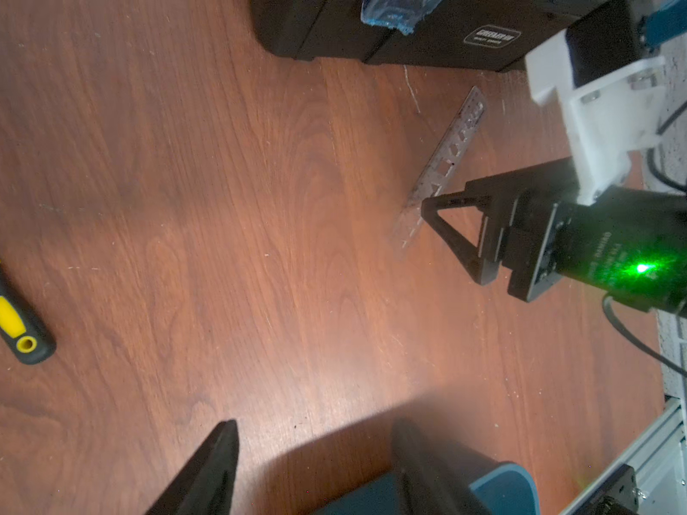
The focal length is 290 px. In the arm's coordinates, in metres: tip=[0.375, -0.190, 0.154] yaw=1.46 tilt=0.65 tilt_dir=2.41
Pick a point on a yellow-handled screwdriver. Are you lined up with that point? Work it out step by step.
Yellow-handled screwdriver: at (24, 333)
Where the gripper would land if lowered vertically: (245, 339)
Gap right in the image ≈ -0.125 m
Gap up in the image ≈ 0.016 m
Image right, in the arm's axes = (cos(yaw), sin(yaw)) = (cos(1.46), sin(1.46)) = (0.111, 0.994)
Image up, in the arm's axes = (-sin(yaw), cos(yaw)) = (-0.994, 0.111)
Move = gap right × image right + gap up × image up = -0.125 × (0.111, 0.994) + 0.016 × (-0.994, 0.111) = (-0.030, -0.122) m
Goal = tip + move = (0.375, -0.190) + (-0.030, -0.122) = (0.345, -0.312) m
Length of the move = √((-0.030)² + (-0.122)²) = 0.126 m
Lined up (within 0.02 m)? 0.126 ≥ 0.02, so no
